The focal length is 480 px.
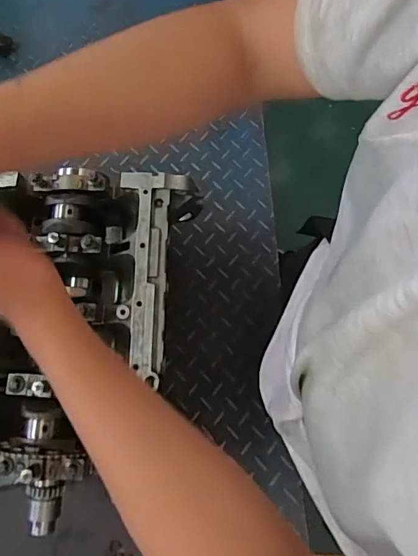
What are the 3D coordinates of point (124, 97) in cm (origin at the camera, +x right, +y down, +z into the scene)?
(-5.4, -11.5, 27.6)

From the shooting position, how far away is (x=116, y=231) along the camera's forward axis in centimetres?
72.0

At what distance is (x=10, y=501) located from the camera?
29.70 inches

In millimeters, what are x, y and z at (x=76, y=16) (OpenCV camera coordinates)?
(-293, -579, 916)

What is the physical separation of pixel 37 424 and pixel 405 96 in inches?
19.21

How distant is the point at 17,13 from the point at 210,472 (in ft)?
3.197

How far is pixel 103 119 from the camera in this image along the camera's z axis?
28.0cm

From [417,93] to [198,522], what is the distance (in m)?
0.289

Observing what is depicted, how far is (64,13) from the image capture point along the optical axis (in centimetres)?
90.9

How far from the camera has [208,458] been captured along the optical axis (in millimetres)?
365

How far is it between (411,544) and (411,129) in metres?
0.208

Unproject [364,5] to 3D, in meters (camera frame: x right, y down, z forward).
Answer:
(0.084, -0.151, 0.238)

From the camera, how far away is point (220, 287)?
0.831m

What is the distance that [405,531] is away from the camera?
0.256m

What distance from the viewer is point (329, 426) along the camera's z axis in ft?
1.213

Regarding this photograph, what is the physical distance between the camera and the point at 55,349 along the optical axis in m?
0.339
